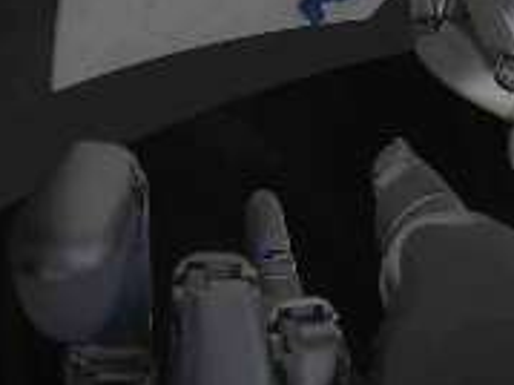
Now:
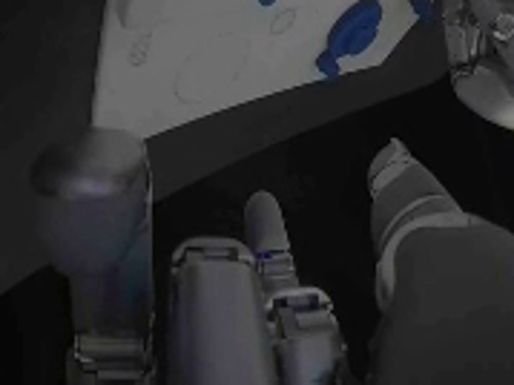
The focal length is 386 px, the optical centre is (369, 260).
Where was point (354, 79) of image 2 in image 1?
[338, 30]
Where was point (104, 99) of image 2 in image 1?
[68, 24]
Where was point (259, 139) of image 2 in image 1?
[236, 85]
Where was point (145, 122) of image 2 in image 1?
[111, 52]
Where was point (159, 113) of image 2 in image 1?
[127, 43]
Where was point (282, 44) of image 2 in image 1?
out of view
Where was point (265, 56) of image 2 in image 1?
out of view
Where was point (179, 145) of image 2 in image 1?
[149, 82]
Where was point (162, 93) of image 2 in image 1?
[130, 21]
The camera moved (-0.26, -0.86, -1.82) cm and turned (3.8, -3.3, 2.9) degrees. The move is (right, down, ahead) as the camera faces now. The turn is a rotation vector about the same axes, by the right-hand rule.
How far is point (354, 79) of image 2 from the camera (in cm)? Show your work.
In image 1: (338, 30)
Lens distortion: too large to triangulate
Estimated depth: about 49.6 cm
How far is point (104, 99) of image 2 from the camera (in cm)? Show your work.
In image 1: (68, 24)
Lens distortion: too large to triangulate
Estimated depth: about 19.4 cm
